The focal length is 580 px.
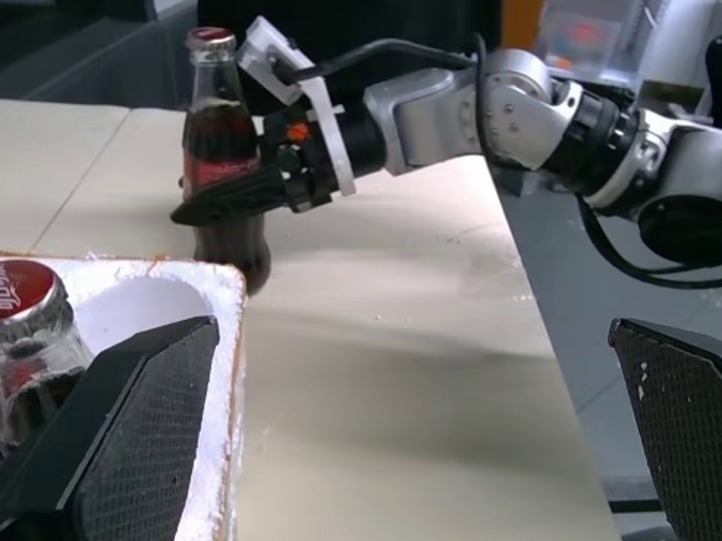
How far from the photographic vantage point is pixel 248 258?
1.311ft

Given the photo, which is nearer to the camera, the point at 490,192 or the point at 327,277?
the point at 327,277

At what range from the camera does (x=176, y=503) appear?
0.08 m

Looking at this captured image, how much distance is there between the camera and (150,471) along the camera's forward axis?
72 mm

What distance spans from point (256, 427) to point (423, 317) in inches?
5.90

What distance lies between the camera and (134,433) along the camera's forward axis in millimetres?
67

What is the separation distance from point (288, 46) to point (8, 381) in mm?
281

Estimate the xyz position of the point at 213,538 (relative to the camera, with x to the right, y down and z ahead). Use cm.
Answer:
(-4.8, 8.7, 18.4)

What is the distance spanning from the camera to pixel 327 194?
0.38 meters

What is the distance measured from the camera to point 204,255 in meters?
0.40

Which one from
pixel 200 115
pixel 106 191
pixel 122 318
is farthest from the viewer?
pixel 106 191

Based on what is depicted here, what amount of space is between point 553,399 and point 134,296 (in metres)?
0.26

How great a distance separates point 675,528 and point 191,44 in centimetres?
33.7

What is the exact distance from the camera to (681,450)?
3.15 inches

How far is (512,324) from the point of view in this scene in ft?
1.39

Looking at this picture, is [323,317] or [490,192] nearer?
[323,317]

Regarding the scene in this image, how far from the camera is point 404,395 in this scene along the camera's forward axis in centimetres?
35.9

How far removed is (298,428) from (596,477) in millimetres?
172

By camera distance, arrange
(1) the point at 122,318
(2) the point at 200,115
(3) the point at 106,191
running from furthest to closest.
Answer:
(3) the point at 106,191
(2) the point at 200,115
(1) the point at 122,318

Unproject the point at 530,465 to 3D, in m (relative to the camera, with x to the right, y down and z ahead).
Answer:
(0.097, 0.112, 0.326)

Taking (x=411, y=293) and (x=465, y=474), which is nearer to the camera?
(x=465, y=474)

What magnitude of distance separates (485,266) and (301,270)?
152mm

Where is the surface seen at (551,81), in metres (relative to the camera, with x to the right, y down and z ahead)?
(0.120, -0.120, 0.368)
